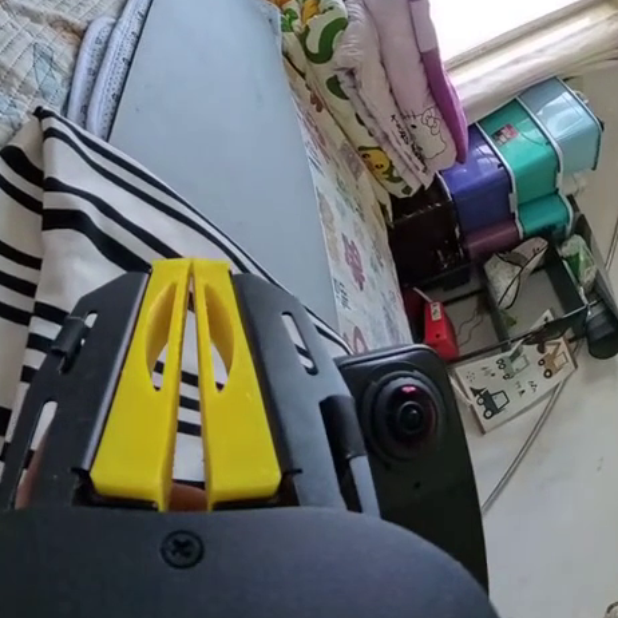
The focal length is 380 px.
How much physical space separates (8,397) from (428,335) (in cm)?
269.3

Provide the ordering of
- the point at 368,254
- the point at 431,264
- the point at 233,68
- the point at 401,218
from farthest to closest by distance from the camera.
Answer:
the point at 431,264, the point at 401,218, the point at 368,254, the point at 233,68

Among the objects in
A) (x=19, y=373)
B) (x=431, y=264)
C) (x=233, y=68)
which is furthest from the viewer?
(x=431, y=264)

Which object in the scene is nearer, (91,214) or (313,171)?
(91,214)

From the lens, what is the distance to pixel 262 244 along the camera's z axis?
56.9cm

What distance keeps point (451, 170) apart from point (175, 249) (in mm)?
2504

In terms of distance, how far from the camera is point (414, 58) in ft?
4.601

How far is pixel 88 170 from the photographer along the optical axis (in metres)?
0.251

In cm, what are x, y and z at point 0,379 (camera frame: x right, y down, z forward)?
(-19.3, 5.4, 18.6)

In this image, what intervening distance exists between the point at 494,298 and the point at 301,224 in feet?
7.907

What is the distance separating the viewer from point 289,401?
81 millimetres

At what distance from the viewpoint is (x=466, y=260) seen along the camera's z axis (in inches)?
111.13

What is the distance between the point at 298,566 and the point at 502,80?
118.73 inches

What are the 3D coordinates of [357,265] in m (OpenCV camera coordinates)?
(0.157, -0.133, 1.207)

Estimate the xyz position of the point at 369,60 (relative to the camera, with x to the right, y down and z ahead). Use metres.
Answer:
(0.313, -0.989, 1.360)

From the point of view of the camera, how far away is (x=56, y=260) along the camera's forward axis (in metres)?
0.212

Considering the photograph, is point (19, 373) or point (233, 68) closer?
point (19, 373)

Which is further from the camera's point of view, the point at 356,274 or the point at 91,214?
the point at 356,274

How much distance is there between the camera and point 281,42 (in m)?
1.278

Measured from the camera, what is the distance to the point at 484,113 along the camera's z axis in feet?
7.760

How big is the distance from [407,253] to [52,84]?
2619 mm

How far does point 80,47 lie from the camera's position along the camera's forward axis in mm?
320

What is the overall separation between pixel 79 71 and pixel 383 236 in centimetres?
177.2
